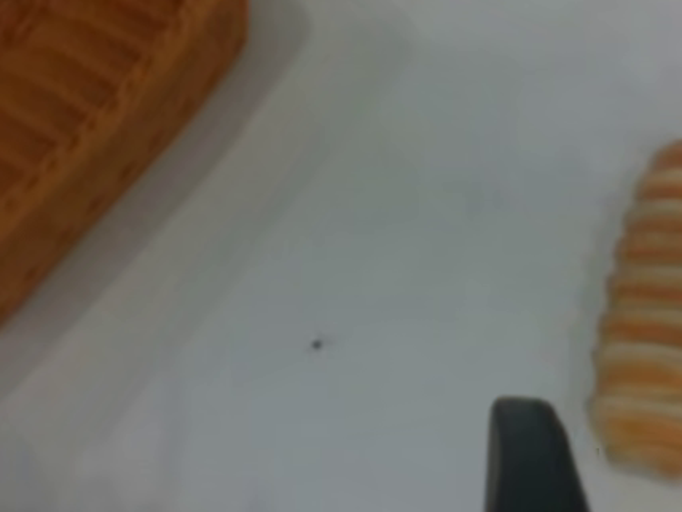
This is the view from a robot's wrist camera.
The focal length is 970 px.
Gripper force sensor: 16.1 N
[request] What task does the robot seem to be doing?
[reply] It seems to be reaching to pick up the striped bread-like item, perhaps to put it in the basket.
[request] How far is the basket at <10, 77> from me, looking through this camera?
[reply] From where the picture was taken, the basket at <10, 77> is about 56.4 cm away.
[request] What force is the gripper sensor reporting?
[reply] 16.1 N
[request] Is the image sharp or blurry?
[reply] Somewhat blurry
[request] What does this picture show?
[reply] A white surface with part of an orange-brown woven-looking basket at the upper left, a striped bread-like item at the right edge, and a dark gripper finger at the bottom.
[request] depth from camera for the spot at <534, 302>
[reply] From the lens, the spot at <534, 302> is about 44.2 cm away.
